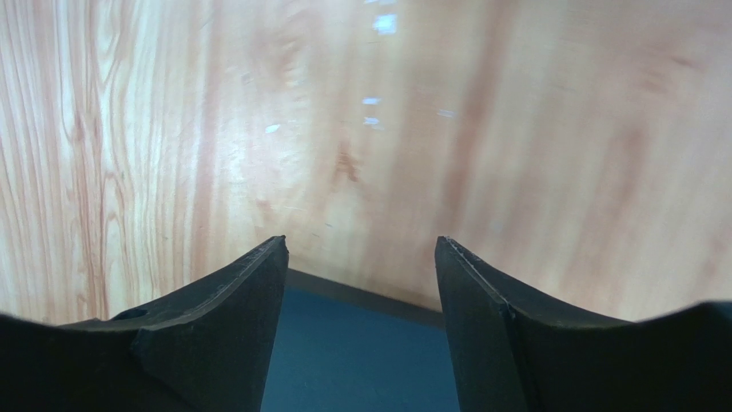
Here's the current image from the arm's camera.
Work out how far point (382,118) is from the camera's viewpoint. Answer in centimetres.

roughly 19.8 cm

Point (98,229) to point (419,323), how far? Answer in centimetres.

roughly 19.9 cm

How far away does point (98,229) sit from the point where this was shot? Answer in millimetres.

roughly 213 mm

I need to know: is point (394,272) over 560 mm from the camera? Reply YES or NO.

NO

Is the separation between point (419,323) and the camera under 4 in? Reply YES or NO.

NO

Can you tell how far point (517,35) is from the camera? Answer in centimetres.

roughly 18.7 cm

